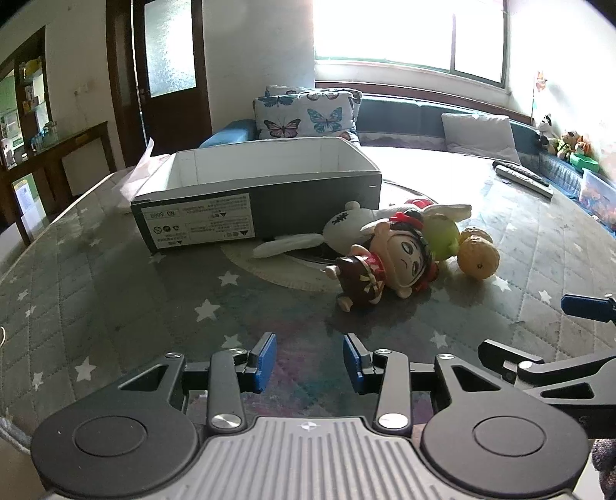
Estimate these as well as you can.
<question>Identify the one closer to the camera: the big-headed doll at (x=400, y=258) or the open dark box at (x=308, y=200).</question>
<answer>the big-headed doll</answer>
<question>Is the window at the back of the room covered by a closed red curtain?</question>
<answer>No, it's uncovered.</answer>
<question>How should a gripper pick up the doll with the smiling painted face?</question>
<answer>Grip it gently around its body and lift it slowly so it isn't squashed or dropped.</answer>
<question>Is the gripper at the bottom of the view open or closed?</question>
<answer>The gripper is open, with a gap between its two blue-tipped fingers.</answer>
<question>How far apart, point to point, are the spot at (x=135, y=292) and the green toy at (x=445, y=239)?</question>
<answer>roughly 310 mm</answer>
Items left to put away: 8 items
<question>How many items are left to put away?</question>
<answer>There are 8 items left to put away.</answer>
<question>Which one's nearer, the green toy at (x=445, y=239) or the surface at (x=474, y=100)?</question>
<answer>the green toy at (x=445, y=239)</answer>
